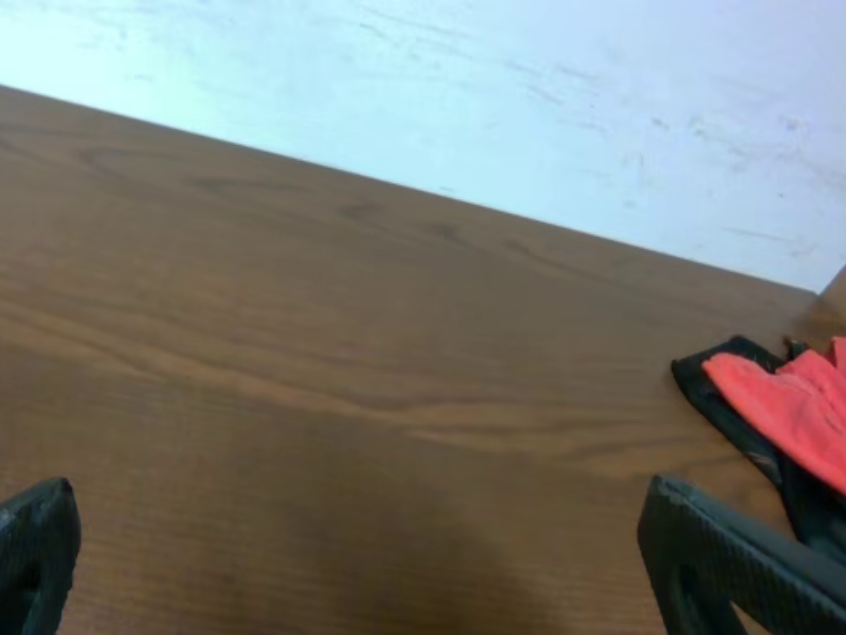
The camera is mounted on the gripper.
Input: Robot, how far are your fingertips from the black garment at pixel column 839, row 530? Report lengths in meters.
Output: 0.391
